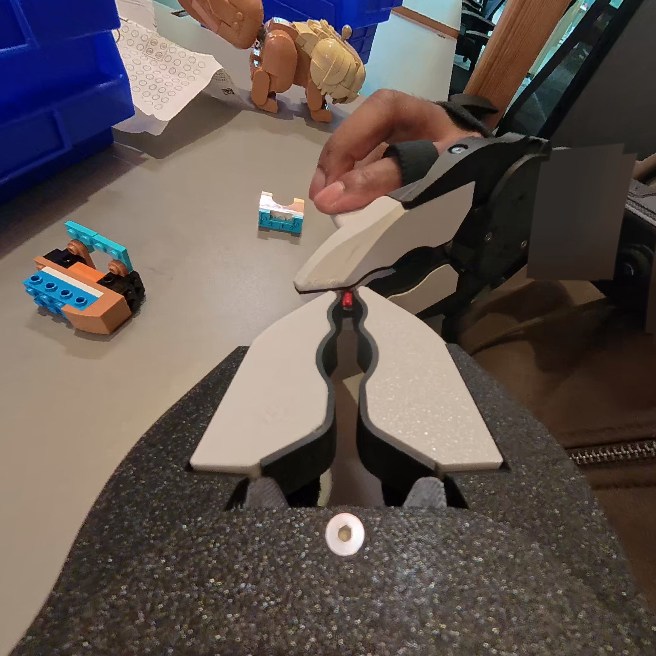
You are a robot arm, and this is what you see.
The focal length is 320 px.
Input: the depth at the spot at pixel x=170, y=48? Reply in plain English.
Output: The camera is separated from the spot at pixel x=170, y=48 by 278mm.
Input: Which one is closer to the lens, the spot at pixel x=601, y=112 or the spot at pixel x=305, y=363, in this image? Reply in plain English.
Output: Depth-wise, of the spot at pixel x=601, y=112 and the spot at pixel x=305, y=363, the nearer is the spot at pixel x=305, y=363.
Input: Quick one: the spot at pixel x=451, y=358 or the spot at pixel x=183, y=134, which is farther out from the camera? Reply in plain English.
Output: Between the spot at pixel x=183, y=134 and the spot at pixel x=451, y=358, the one lying at greater depth is the spot at pixel x=183, y=134.
